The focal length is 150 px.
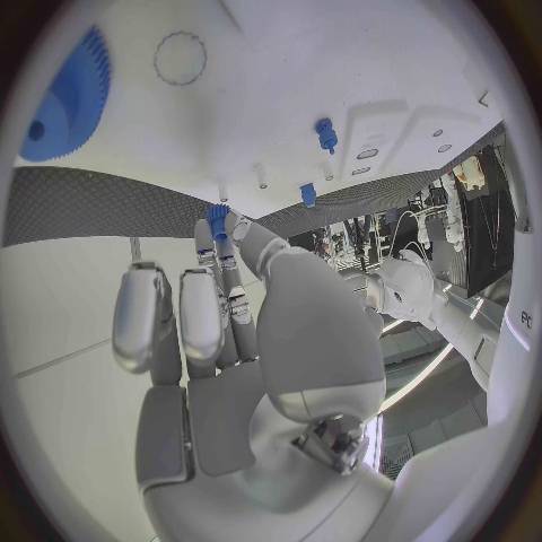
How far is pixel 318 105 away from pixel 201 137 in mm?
84

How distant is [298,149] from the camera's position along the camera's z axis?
12.6 cm

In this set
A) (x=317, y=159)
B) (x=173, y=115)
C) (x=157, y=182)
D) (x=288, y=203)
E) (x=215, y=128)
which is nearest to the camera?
(x=173, y=115)

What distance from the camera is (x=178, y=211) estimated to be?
197mm

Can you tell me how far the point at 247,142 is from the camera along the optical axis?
0.11 m

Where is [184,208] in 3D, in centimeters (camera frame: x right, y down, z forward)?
(-11.4, -7.1, 19.2)

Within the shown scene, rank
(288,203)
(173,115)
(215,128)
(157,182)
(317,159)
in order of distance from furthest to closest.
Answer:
(288,203) → (317,159) → (157,182) → (215,128) → (173,115)

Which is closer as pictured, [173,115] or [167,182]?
[173,115]

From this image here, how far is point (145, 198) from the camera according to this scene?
137 mm

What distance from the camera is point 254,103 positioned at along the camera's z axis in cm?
7.2

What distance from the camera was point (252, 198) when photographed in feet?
0.71

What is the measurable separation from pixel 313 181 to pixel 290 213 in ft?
0.49

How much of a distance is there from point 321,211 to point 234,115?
13.80 inches

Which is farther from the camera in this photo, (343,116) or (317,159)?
(317,159)

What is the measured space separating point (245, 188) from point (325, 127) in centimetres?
11.3

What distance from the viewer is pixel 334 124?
0.10m

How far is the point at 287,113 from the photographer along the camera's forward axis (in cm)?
8.4

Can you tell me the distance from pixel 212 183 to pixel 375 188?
31.4cm

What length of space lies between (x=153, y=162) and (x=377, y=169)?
0.27m

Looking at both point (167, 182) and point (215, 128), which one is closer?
point (215, 128)

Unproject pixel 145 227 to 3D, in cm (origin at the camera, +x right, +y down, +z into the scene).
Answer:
(-19.5, -5.7, 19.9)

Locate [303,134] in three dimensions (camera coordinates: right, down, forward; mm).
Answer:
(32, -92, 107)

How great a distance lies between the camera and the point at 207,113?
0.07 metres
